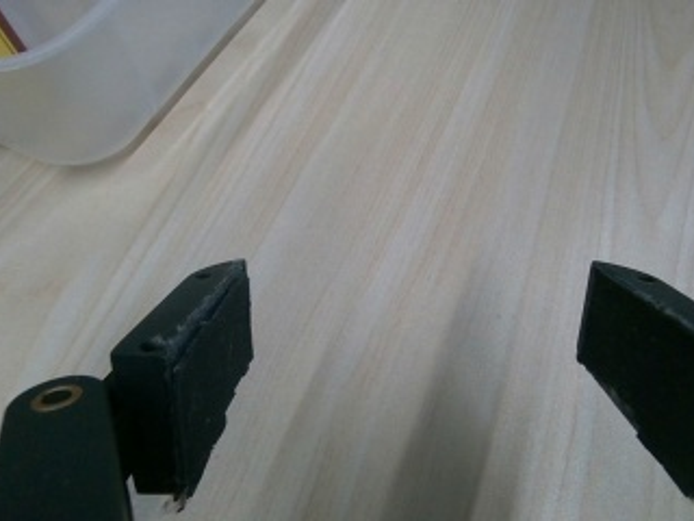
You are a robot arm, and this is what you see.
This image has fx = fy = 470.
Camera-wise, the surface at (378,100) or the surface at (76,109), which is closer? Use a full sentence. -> The surface at (378,100) and the surface at (76,109) differ in depth, and the closer of them is the surface at (76,109).
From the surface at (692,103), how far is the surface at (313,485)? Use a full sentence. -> The distance separating the surface at (692,103) and the surface at (313,485) is roughly 20.0 centimetres.
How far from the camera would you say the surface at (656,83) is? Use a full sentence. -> The camera sees the surface at (656,83) at a depth of 18.5 centimetres.
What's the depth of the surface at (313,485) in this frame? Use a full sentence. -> By my estimate, the surface at (313,485) is 12.2 centimetres from the camera.
